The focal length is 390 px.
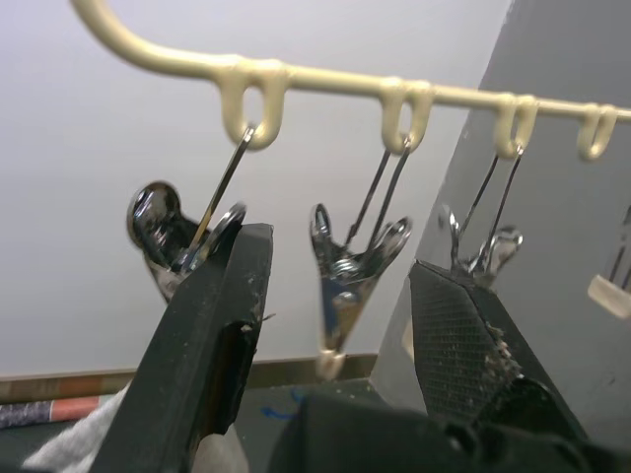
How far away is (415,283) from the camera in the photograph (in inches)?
4.14

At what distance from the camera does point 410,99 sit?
0.147 metres

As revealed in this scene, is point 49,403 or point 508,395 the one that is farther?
point 49,403

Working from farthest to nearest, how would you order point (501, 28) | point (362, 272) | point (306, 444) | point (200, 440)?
point (501, 28) > point (362, 272) > point (200, 440) > point (306, 444)

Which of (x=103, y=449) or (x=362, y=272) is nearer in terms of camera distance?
(x=103, y=449)

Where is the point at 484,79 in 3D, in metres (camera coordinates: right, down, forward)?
(0.349, -0.321, 0.791)

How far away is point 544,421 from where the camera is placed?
0.199 feet

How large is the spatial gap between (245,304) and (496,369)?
0.044 meters

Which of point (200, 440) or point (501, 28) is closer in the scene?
point (200, 440)

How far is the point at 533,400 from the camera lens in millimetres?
61

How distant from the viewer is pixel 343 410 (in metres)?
0.046

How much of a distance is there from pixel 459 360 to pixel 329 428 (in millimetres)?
40

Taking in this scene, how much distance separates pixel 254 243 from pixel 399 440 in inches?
2.06

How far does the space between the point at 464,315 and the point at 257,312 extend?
4.1 centimetres

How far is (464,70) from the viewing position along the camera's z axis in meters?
0.767

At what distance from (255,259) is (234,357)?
0.021 meters

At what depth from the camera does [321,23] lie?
0.636 meters

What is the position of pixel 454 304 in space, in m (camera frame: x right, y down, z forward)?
(0.029, 0.015, 0.082)

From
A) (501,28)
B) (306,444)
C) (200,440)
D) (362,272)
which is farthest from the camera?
(501,28)

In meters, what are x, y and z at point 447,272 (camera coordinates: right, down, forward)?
(0.032, 0.009, 0.095)

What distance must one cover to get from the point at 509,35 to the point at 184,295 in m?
0.890

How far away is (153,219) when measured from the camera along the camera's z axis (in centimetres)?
10.3

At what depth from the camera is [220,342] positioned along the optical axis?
6.4cm
